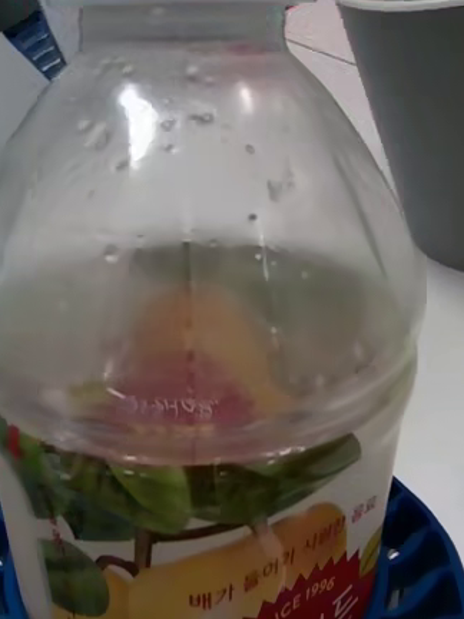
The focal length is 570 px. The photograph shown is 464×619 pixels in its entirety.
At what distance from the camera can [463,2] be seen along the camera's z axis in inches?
10.90

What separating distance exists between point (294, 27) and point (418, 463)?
725 mm

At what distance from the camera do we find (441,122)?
1.133 feet

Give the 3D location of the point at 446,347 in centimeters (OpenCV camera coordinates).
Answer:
(15.4, 2.7, 42.0)

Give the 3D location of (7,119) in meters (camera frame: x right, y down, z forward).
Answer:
(-0.600, -0.509, 1.446)

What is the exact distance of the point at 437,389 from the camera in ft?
1.315

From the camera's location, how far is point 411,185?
1.373 feet

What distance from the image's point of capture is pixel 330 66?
0.742 metres

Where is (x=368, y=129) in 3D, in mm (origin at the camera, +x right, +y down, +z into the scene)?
(149, -197, 620)

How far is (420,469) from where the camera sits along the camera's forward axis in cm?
36.9

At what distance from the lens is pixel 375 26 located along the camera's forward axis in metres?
0.313

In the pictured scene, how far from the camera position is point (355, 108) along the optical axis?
657mm

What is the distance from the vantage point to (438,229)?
0.435 m
